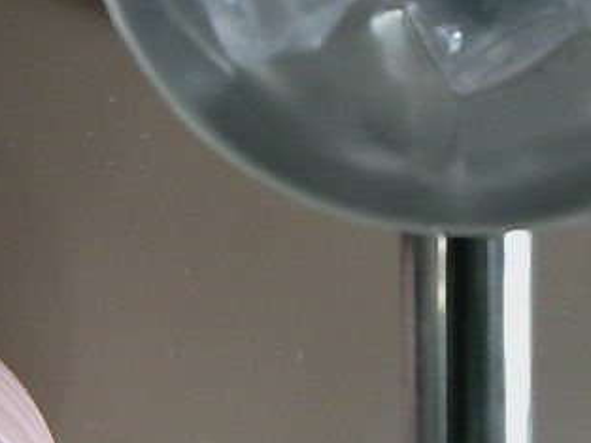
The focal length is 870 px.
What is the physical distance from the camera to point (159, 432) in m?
0.405

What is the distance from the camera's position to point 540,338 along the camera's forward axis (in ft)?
1.315

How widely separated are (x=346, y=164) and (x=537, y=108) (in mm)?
29

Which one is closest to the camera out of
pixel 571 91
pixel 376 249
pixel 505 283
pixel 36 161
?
pixel 505 283

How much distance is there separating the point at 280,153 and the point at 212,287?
10.26 inches

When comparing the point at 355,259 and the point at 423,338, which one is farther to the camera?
the point at 355,259

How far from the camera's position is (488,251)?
10.4 centimetres

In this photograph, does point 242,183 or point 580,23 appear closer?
point 580,23

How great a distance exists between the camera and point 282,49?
0.412ft

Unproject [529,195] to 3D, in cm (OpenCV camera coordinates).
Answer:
(3.2, -0.4, 11.7)

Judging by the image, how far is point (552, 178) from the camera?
0.400 feet

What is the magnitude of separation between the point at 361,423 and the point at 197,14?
31.3 centimetres

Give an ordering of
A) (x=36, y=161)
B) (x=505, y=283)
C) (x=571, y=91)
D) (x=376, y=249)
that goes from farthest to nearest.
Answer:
1. (x=376, y=249)
2. (x=36, y=161)
3. (x=571, y=91)
4. (x=505, y=283)

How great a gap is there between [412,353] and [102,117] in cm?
26.4

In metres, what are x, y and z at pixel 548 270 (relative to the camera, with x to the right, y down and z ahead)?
(0.114, 0.022, 0.388)

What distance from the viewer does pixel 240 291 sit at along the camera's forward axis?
38.1cm

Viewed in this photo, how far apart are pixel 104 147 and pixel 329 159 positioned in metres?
0.245

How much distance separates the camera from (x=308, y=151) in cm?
12.4

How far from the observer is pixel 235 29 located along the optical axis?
0.411ft

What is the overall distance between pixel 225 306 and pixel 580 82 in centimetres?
27.4

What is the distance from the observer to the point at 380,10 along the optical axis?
124 millimetres

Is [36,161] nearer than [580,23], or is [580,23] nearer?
[580,23]

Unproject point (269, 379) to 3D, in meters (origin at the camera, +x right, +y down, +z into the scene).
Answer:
(-0.011, 0.070, 0.398)
